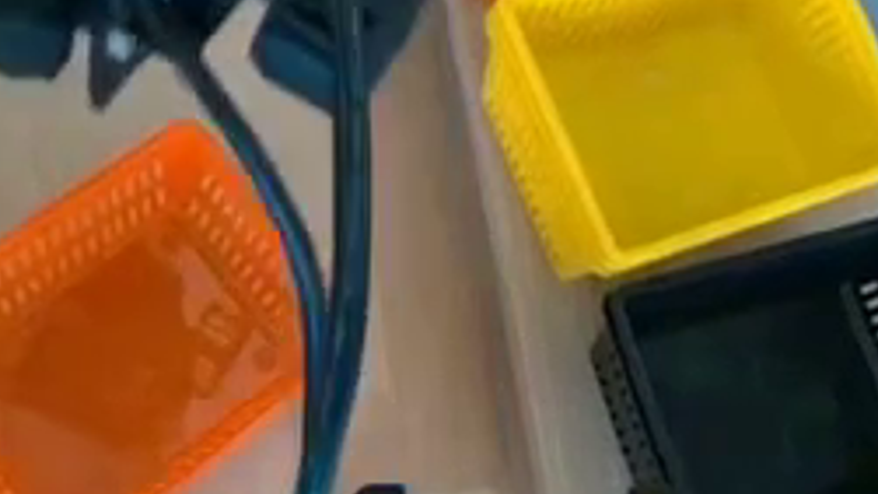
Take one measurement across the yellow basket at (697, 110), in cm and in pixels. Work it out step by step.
Real span: about 15.8 cm
Edge pixels: (504, 150), (864, 25)
Span in the image = sqrt((864 - 504)^2 + (150 - 25)^2) = 381 px
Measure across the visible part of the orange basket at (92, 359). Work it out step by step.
Real span: about 11.5 cm
Edge pixels: (21, 229), (209, 464)
Span in the image = sqrt((209 - 21)^2 + (464 - 229)^2) = 301 px
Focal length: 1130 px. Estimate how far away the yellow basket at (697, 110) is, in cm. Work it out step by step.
Distance from the camera = focal length * real span / span in the image = 1130 * 15.8 / 381 = 46.9 cm
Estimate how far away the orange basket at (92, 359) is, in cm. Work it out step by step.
Distance from the camera = focal length * real span / span in the image = 1130 * 11.5 / 301 = 43.2 cm
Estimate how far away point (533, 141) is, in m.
0.44
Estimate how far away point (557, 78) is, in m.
0.48
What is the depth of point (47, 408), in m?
0.46
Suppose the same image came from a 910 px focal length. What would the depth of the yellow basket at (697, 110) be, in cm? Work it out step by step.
Distance from the camera = focal length * real span / span in the image = 910 * 15.8 / 381 = 37.7 cm
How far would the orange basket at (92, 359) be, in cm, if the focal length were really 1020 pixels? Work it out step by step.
Distance from the camera = focal length * real span / span in the image = 1020 * 11.5 / 301 = 39.0 cm
